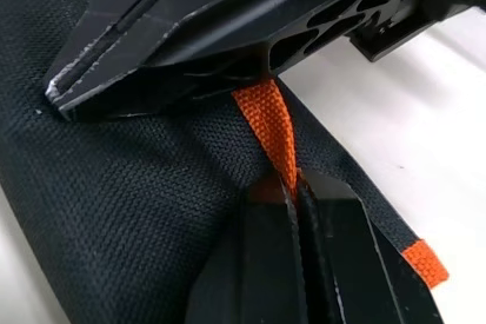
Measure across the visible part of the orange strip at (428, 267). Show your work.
True span: about 1.0 cm
Edges: (412, 246), (440, 282)
Apparent span = sqrt((440 - 412)^2 + (282 - 246)^2) = 46 px
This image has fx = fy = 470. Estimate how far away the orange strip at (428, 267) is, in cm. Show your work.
Distance = focal length * true span / apparent span = 470 * 1.0 / 46 = 10.2 cm
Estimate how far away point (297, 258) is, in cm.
6.7
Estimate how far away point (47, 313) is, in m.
0.084
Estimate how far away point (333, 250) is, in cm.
6.6
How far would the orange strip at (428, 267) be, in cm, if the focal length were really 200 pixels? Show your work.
Distance = focal length * true span / apparent span = 200 * 1.0 / 46 = 4.3 cm
